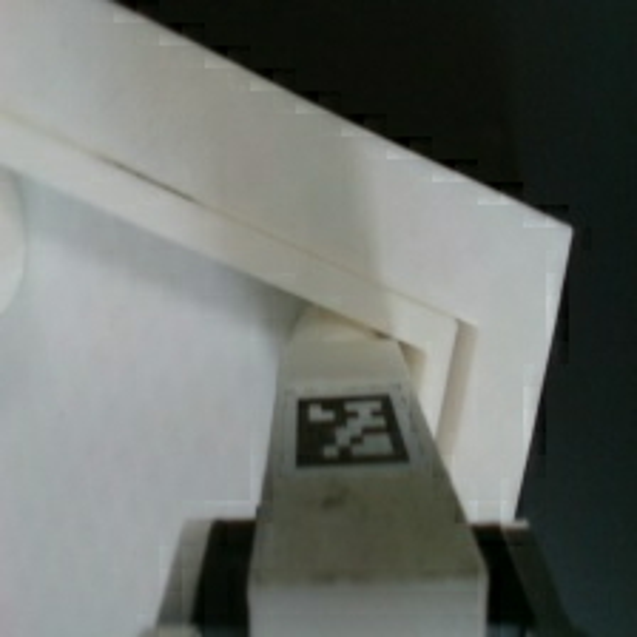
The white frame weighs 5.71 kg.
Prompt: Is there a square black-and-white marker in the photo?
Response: Yes, there is.

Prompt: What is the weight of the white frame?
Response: 5.71 kg

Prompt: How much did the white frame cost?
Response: The photo can't show its price.

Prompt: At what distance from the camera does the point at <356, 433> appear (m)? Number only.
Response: 0.079

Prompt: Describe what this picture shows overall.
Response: A pale gripper finger with a square black-and-white marker reaches up from the bottom of the view toward the inside corner of a white frame or raised edge. A smooth, pale surface fills the left side, and the area beyond the frame is very dark. The picture is somewhat blurry.

